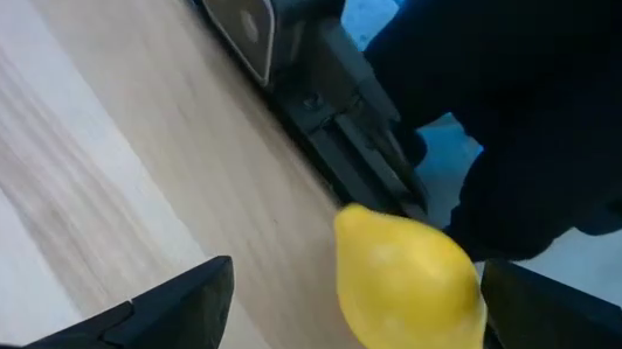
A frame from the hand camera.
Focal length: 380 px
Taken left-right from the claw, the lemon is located 17 millimeters right.
